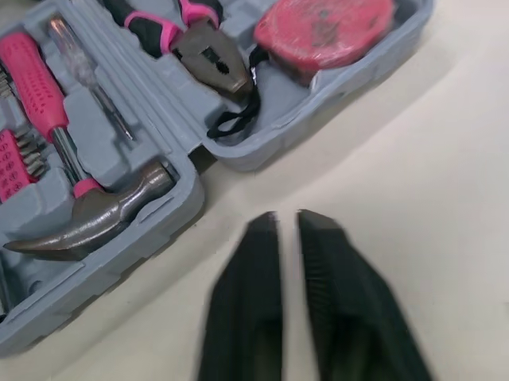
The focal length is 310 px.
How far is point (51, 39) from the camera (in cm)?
20.7
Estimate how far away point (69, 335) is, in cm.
12.9
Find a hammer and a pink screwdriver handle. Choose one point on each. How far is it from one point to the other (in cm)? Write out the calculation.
Hammer: at (103, 214), depth ≈ 13.1 cm
Pink screwdriver handle: at (41, 95), depth ≈ 17.0 cm
Difference in the image plane ≈ 8.2 cm
Depth difference = 17.0 - 13.1 = 3.9 cm
Total distance = sqrt(difference in the image plane^2 + depth difference^2) = sqrt(8.2^2 + 3.9^2) = 9.1 cm
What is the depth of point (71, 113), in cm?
16.2
